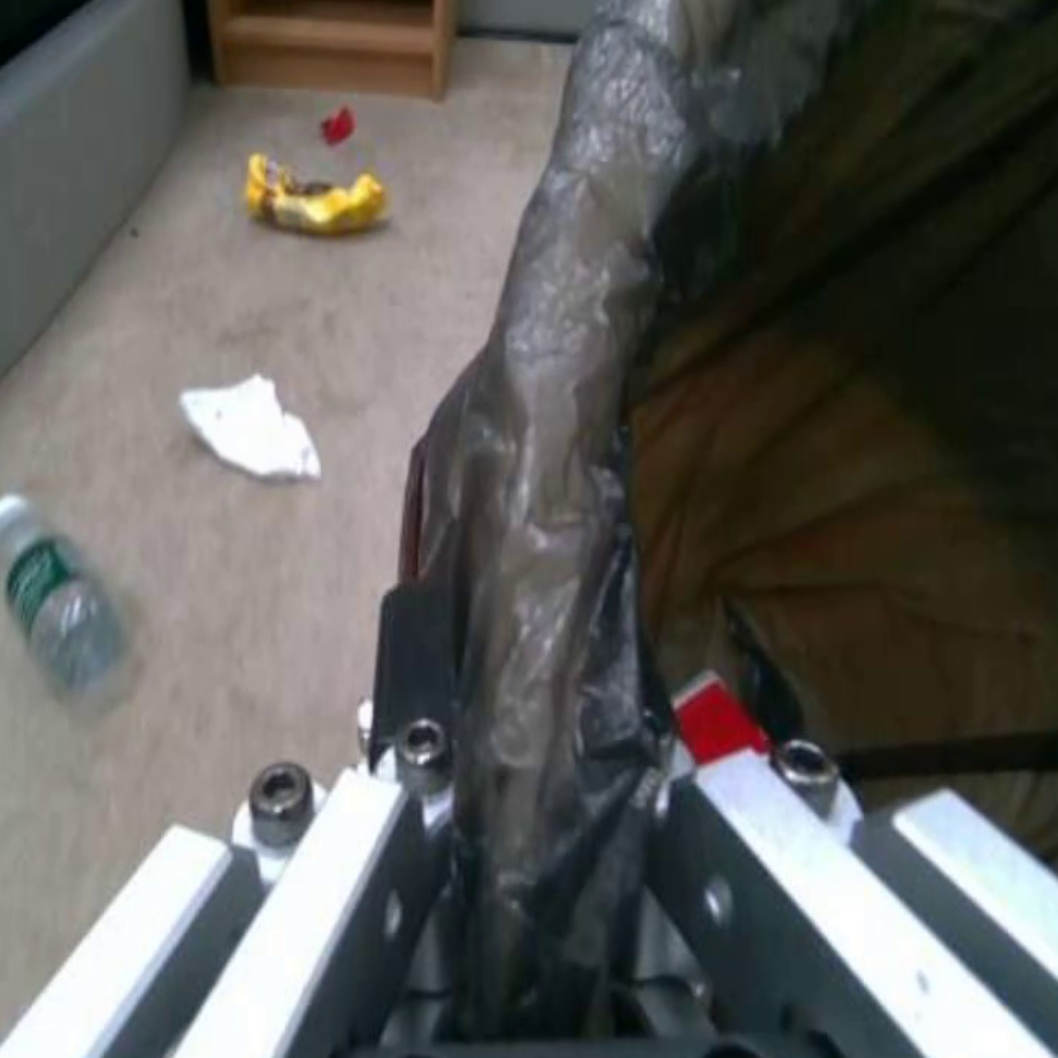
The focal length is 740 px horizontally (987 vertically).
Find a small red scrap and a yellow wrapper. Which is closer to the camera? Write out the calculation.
Small red scrap: at (338, 125), depth: about 110.5 cm
Yellow wrapper: at (314, 198), depth: about 89.5 cm
Depths: 89.5 < 110.5
Answer: yellow wrapper
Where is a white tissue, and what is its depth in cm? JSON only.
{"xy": [253, 428], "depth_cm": 65.2}
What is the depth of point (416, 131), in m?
1.106
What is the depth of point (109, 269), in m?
0.852
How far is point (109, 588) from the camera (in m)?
0.561
